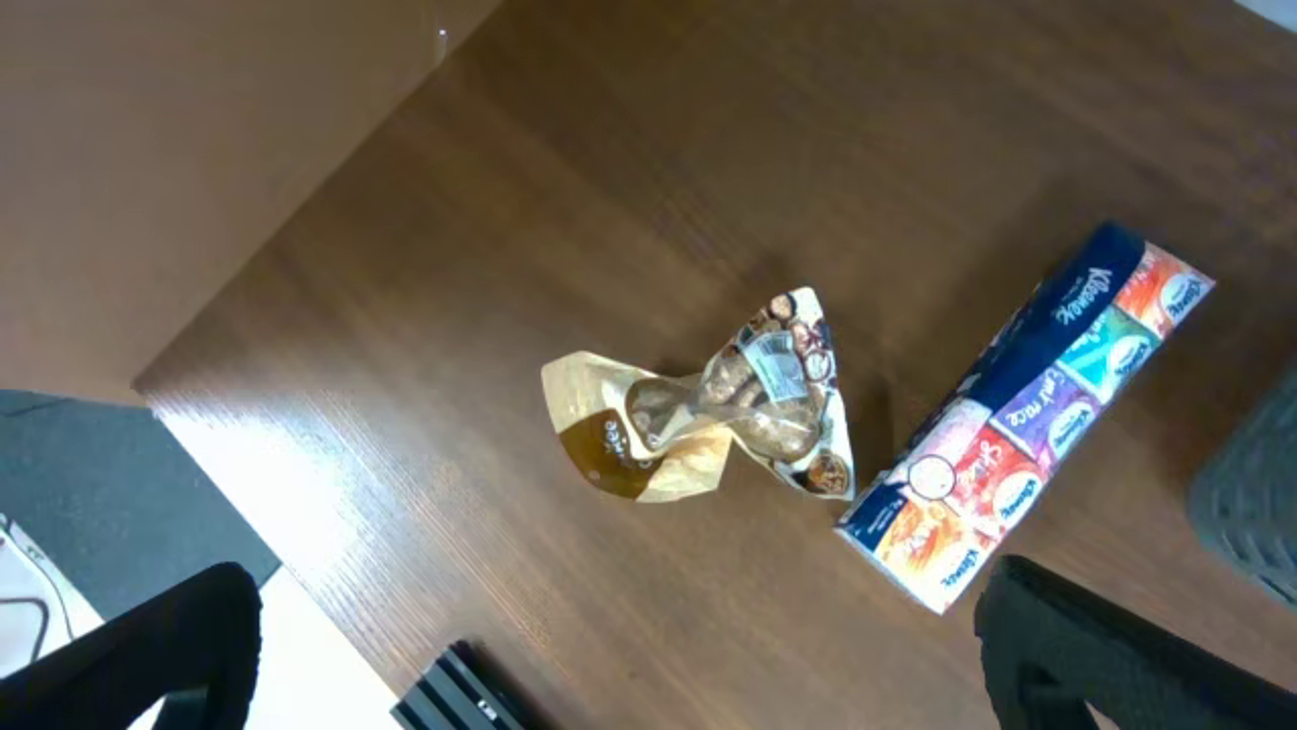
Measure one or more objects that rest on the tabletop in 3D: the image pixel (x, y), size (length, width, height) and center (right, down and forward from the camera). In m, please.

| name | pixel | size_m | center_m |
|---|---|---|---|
| clear plastic snack bag | [639, 434] | [0.192, 0.136, 0.060] | [0.034, 0.034, 0.457] |

